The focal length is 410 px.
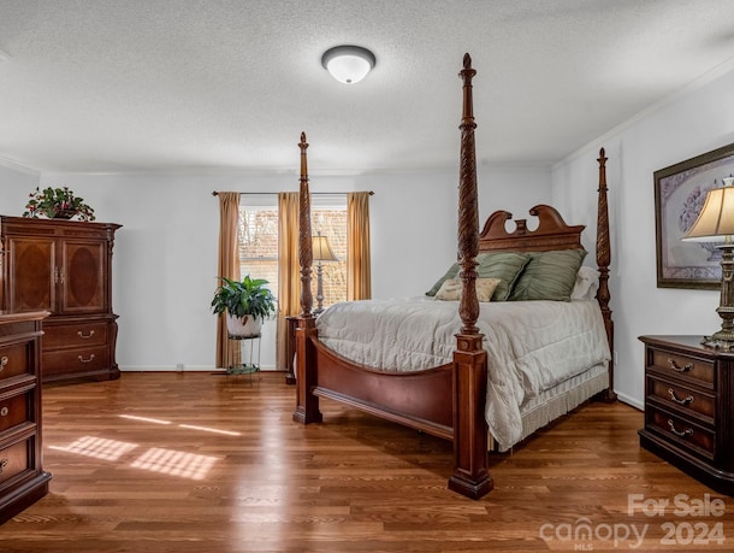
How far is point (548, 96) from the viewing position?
2.97m

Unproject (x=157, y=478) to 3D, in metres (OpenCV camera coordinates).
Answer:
(-1.15, 1.11, 2.24)

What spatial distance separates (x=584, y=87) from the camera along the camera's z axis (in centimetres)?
281

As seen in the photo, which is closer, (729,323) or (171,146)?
(729,323)

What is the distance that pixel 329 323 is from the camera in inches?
120

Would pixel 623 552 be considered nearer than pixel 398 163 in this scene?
Yes

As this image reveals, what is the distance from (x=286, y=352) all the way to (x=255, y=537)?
311 centimetres

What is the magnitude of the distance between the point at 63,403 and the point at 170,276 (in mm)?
1741

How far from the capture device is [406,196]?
497 centimetres

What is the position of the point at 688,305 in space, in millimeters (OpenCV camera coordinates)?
(2254, 202, 2856)

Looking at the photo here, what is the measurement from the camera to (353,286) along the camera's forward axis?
489 centimetres

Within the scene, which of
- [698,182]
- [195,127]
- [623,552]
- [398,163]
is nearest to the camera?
[623,552]

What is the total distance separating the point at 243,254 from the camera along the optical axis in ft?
16.4

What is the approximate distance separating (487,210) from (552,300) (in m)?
1.93

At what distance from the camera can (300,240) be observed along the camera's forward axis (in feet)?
10.3

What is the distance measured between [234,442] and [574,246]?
130 inches

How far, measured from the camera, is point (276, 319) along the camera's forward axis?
16.1 feet

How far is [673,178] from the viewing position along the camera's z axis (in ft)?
9.62

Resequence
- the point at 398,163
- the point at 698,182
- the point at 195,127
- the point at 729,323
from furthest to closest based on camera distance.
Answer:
the point at 398,163 → the point at 195,127 → the point at 698,182 → the point at 729,323

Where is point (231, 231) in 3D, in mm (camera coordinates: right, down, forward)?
(-1607, -530, 4838)

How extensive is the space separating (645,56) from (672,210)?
114cm

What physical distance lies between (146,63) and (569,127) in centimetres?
332

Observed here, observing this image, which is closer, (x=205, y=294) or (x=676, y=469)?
(x=676, y=469)
